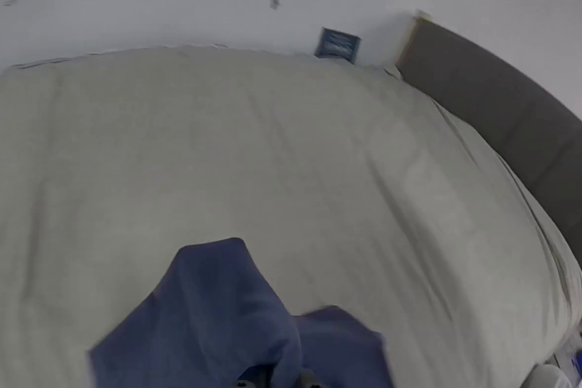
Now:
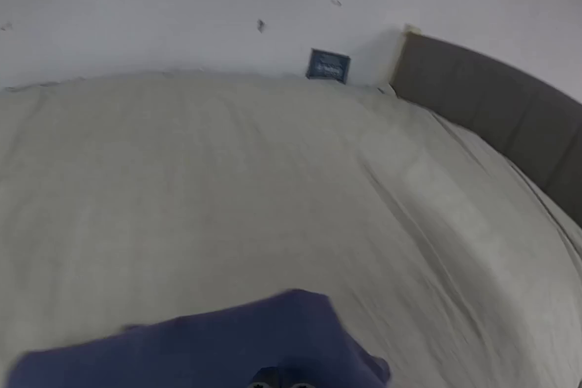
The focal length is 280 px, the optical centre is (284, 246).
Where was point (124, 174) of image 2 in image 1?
[168, 174]
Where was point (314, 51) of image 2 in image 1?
[325, 30]
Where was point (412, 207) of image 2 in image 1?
[408, 206]
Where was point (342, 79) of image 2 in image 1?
[351, 59]
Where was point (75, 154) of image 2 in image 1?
[114, 150]
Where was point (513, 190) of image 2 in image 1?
[501, 189]
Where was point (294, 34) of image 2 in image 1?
[307, 12]
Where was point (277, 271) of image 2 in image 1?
[303, 263]
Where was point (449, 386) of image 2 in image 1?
[424, 354]
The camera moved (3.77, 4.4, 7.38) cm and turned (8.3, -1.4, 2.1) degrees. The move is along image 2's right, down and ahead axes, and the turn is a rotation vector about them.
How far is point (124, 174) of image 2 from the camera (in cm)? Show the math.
In image 1: (168, 174)
Lens distortion: too large to triangulate
Depth ≈ 28.7 cm
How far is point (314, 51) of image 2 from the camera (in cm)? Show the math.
In image 1: (325, 30)
Lens distortion: too large to triangulate
Depth ≈ 93.8 cm
